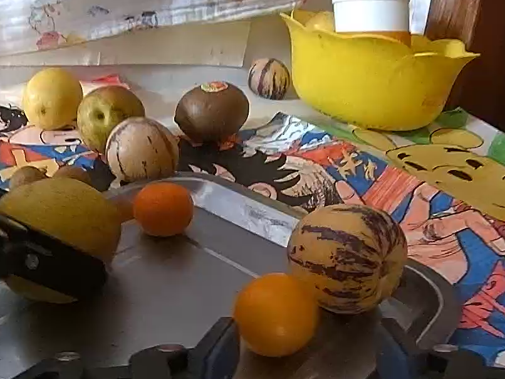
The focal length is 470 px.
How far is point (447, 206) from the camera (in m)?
0.279
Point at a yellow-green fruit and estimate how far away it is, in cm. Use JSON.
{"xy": [52, 96], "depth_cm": 34.0}
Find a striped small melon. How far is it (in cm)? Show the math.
Position in the image: (349, 252)
Edge pixels: (311, 212), (387, 296)
Apparent span = sqrt((387 - 311)^2 + (296 - 212)^2) = 113 px
Actual span ≈ 4.9 cm
Depth = focal length * actual span / apparent span = 470 * 4.9 / 113 = 20.4 cm
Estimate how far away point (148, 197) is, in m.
0.244
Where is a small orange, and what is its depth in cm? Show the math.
Position in the image: (275, 311)
Edge pixels: (263, 275), (290, 354)
Apparent span = sqrt((290 - 263)^2 + (354 - 275)^2) = 83 px
Actual span ≈ 3.1 cm
Depth = focal length * actual span / apparent span = 470 * 3.1 / 83 = 17.6 cm
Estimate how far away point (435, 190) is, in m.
0.293
